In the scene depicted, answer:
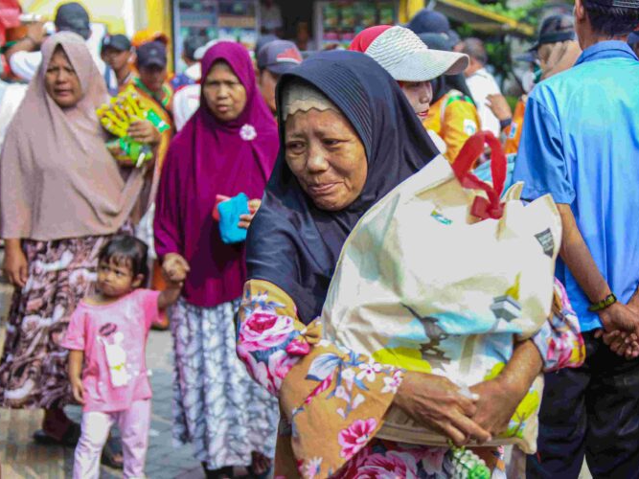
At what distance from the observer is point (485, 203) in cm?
202

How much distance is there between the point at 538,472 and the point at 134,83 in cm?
605

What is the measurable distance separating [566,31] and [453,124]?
82cm

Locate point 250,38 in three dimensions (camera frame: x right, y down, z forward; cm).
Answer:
(-95, -278, 1288)

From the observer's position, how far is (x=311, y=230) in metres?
2.23

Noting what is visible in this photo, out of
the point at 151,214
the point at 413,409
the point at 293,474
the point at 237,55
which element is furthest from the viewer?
the point at 151,214

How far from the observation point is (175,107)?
7838 mm

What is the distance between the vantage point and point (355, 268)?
1994mm

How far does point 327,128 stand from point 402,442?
74 centimetres

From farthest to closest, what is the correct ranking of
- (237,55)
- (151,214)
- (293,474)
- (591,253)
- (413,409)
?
(151,214) > (237,55) > (591,253) > (293,474) > (413,409)

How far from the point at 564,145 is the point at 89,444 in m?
2.67

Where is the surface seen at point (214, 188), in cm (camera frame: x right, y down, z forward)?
(-53, -26, 466)

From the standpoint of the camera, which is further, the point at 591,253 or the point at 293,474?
the point at 591,253

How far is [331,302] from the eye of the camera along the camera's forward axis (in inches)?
79.5

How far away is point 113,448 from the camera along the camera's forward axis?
16.9 feet

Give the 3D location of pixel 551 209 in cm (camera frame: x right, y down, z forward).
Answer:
(52, -7, 209)

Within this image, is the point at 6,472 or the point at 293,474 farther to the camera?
the point at 6,472

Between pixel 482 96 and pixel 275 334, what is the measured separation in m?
5.37

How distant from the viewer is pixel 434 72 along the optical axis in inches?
129

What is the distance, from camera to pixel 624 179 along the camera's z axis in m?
3.14

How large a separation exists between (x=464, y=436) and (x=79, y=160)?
367 centimetres

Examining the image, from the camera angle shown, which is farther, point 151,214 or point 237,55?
point 151,214

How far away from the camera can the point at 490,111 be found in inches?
283
